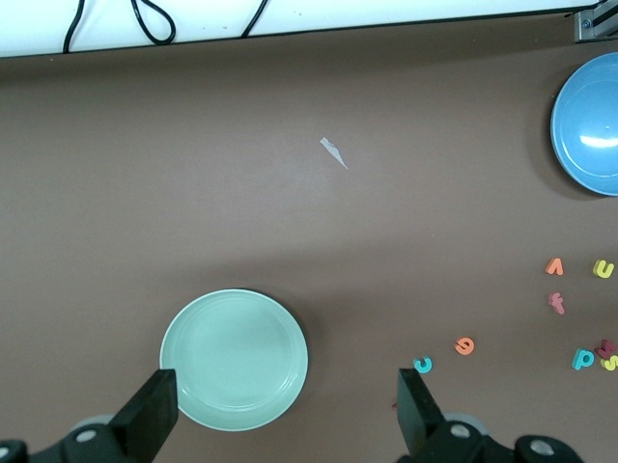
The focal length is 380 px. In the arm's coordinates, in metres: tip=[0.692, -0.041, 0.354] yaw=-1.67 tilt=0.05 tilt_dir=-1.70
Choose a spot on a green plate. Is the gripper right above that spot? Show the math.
Green plate: pixel (234, 359)
Where the gripper would land: (292, 257)
Error right in the image ≈ -0.084 m
Error up in the image ≈ -0.141 m
Image right, in the arm's axes = (cos(yaw), sin(yaw)) = (cos(-1.67), sin(-1.67)) = (-0.099, -0.995)
Image up, in the arm's axes = (-sin(yaw), cos(yaw)) = (0.995, -0.099)
Move = error right × image right + error up × image up = -0.084 × (-0.099, -0.995) + (-0.141) × (0.995, -0.099) = (-0.132, 0.098) m
Goal = tip + move = (0.692, -0.041) + (-0.132, 0.098) = (0.560, 0.057) m
Distance to move = √((-0.132)² + 0.098²) = 0.164 m
Lined up (within 0.02 m)? 0.164 ≥ 0.02, so no
